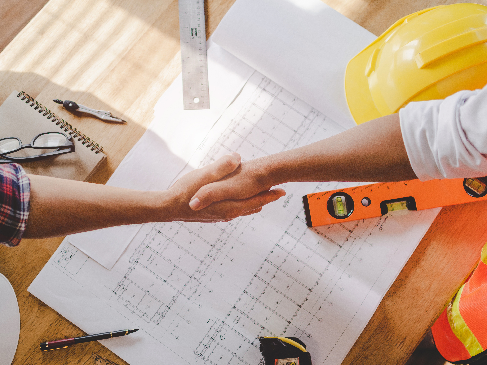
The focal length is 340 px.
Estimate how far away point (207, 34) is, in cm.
54.3
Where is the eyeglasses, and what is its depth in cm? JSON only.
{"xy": [35, 144], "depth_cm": 50.3}
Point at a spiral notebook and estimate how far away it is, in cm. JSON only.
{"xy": [34, 124], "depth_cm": 51.3}
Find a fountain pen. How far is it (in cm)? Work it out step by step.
Location: (83, 339)
Opposite edges: (40, 347), (137, 330)
Apparent span = sqrt((137 - 40)^2 + (347 - 330)^2) = 98 px
True span ≈ 13.5 cm
Distance = focal length * true span / apparent span = 340 * 13.5 / 98 = 46.8 cm
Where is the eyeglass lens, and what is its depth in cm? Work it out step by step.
Location: (50, 140)
Opposite edges: (33, 142), (67, 138)
Apparent span = sqrt((67 - 33)^2 + (142 - 138)^2) = 34 px
True span ≈ 5.1 cm
Distance = focal length * true span / apparent span = 340 * 5.1 / 34 = 51.0 cm
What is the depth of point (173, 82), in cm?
53.6
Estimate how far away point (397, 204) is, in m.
0.489
